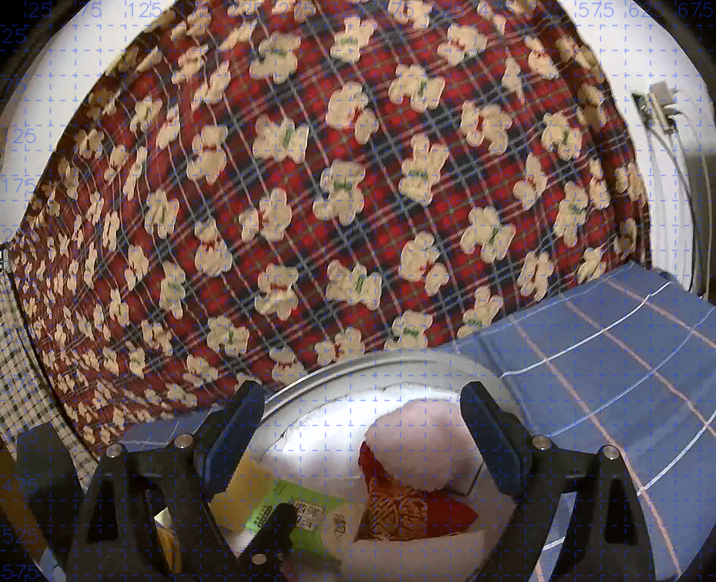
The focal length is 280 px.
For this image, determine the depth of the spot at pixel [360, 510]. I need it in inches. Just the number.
5.7

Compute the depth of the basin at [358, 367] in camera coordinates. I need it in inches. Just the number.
11.9

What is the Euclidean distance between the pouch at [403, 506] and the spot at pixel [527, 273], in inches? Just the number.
13.1

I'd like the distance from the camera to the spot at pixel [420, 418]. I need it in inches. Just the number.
6.6

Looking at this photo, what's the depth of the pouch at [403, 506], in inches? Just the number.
5.2

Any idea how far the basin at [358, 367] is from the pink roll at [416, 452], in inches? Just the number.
6.6

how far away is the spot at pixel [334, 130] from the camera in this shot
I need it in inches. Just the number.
10.9

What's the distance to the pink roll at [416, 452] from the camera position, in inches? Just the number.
5.5

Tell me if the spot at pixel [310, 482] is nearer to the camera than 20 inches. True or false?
True

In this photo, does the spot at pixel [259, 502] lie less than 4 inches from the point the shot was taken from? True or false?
False

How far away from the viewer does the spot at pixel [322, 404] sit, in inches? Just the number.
12.2

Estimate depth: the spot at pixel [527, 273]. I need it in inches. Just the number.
13.0

